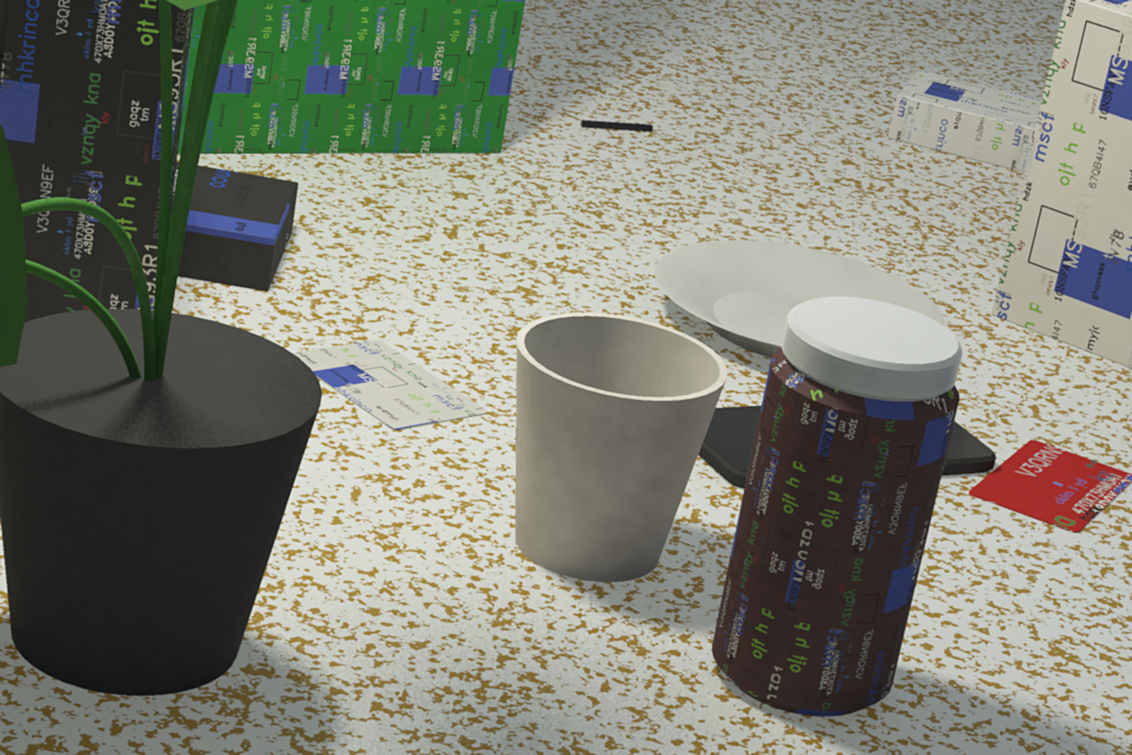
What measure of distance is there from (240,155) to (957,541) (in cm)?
50.8

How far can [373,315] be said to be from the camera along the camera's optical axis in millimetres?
1385

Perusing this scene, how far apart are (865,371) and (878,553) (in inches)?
2.88

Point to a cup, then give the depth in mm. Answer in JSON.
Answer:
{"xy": [607, 444], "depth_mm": 1127}

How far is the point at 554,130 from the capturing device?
1.696m

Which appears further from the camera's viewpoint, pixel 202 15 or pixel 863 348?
pixel 202 15

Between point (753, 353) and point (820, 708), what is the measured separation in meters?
0.368

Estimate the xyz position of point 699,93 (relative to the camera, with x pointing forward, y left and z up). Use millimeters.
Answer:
(1815, -85, 181)

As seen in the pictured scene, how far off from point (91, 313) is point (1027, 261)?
0.615 meters

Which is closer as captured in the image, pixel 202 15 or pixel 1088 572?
pixel 1088 572

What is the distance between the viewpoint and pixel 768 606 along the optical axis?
1070 mm

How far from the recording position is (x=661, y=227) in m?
1.569

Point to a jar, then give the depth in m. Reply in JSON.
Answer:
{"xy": [837, 505], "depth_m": 1.046}

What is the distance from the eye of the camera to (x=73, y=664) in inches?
39.93

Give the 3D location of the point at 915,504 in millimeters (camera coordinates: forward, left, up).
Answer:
(1055, -129, -47)

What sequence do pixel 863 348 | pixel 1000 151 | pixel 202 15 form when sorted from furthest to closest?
pixel 1000 151
pixel 202 15
pixel 863 348

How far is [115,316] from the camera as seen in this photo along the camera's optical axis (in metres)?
1.057

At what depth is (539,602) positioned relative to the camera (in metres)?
1.136

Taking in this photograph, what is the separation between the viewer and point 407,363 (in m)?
1.334
